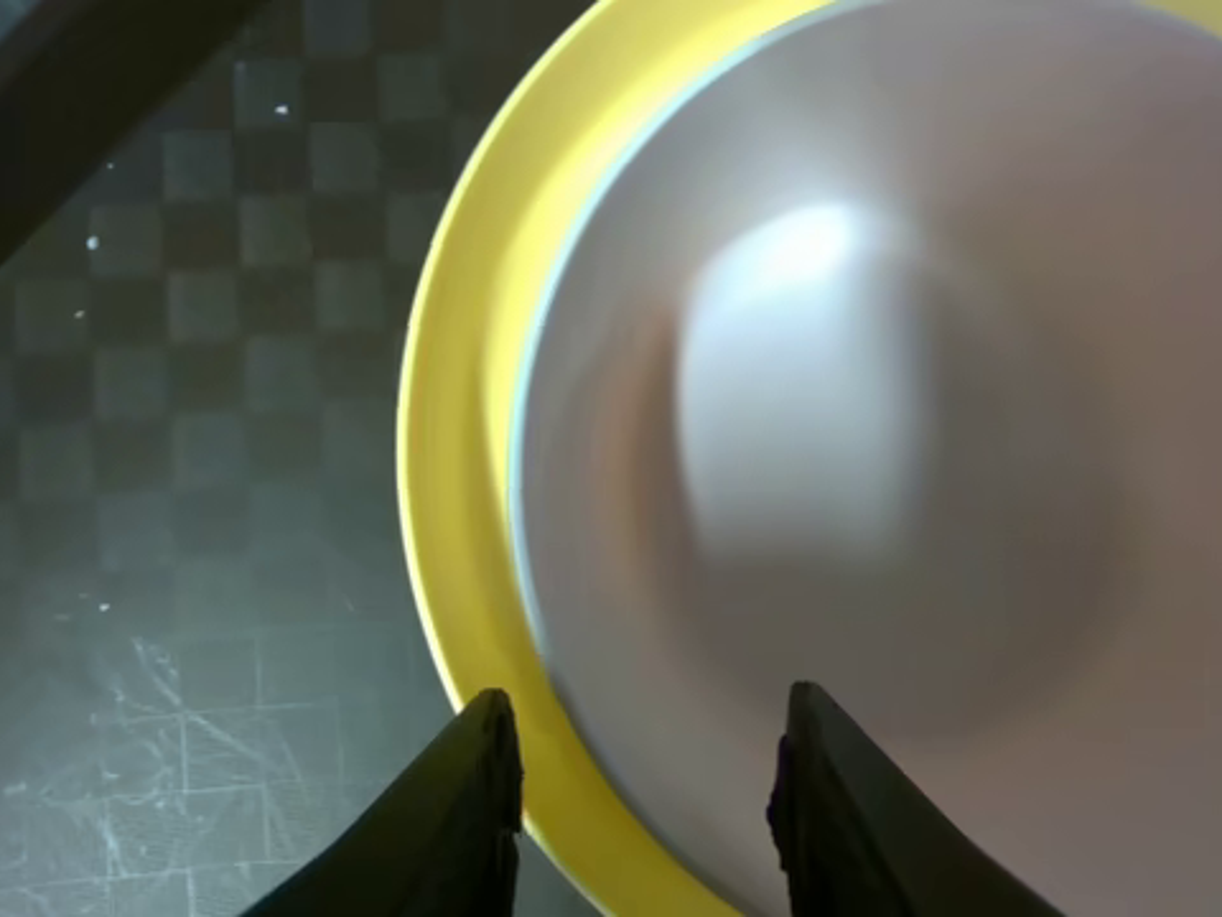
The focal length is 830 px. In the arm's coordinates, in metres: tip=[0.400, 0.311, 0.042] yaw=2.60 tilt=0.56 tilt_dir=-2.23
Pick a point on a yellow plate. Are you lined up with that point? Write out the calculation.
Yellow plate: pixel (464, 482)
Where the gripper would land: (619, 714)
Error right in the image ≈ -0.023 m
Error up in the image ≈ 0.034 m
Image right, in the arm's axes = (cos(yaw), sin(yaw)) = (cos(2.60), sin(2.60)) = (-0.857, 0.516)
Image up, in the arm's axes = (-sin(yaw), cos(yaw)) = (-0.516, -0.857)
Move = error right · image right + error up · image up = -0.023 · (-0.857, 0.516) + 0.034 · (-0.516, -0.857) = (0.002, -0.041) m
New position = tip + move = (0.400, 0.311) + (0.002, -0.041) = (0.402, 0.270) m
Distance to move = √(0.002² + (-0.041)²) = 0.041 m
Lined up (within 0.02 m)? 0.041 ≥ 0.02, so no
